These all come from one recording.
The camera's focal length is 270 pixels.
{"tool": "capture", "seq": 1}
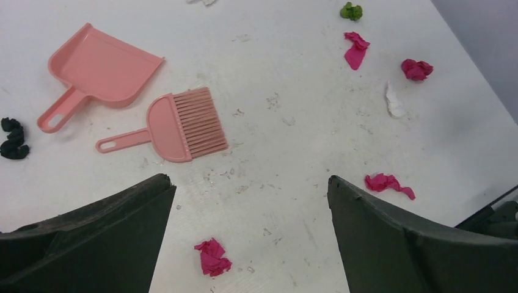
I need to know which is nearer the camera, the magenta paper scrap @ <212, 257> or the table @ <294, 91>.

The magenta paper scrap.

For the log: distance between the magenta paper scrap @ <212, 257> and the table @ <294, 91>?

Roughly 32.1 cm.

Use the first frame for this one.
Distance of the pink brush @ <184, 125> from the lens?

Approximately 43.6 cm.

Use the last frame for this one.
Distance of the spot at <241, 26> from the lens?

Around 52.2 cm.

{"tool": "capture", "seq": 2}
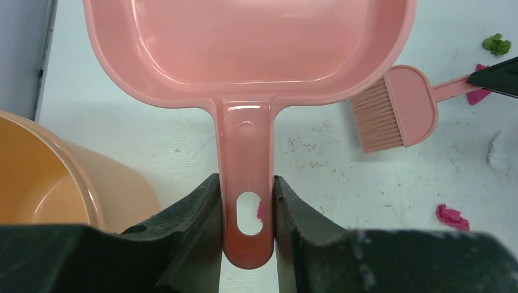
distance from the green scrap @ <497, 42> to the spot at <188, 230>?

Estimated: 72.3 cm.

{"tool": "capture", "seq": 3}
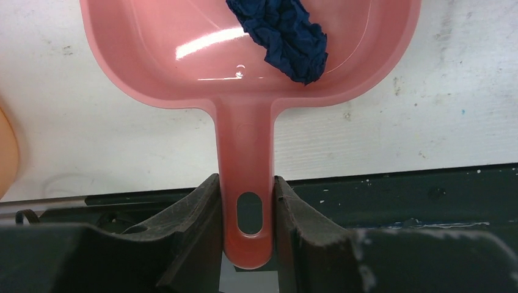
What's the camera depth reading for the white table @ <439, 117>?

I'd say 19.1 cm.

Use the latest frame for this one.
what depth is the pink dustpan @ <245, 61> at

Roughly 15.4 cm from the viewpoint.

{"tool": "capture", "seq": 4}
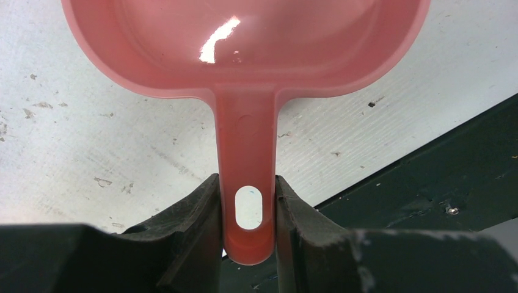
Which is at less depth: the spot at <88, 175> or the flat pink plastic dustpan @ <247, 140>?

I'd say the flat pink plastic dustpan @ <247, 140>.

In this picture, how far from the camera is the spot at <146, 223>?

That's 7.7 cm.

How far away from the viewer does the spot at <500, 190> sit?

Depth: 21.7 cm.

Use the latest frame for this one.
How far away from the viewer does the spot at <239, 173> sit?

11.5 cm from the camera.

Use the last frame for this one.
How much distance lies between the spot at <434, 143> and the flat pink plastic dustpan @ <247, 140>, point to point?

Around 15.7 cm.

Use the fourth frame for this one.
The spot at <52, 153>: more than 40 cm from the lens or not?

no

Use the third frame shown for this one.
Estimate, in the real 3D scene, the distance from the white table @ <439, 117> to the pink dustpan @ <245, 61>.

I'd say 14.8 cm.

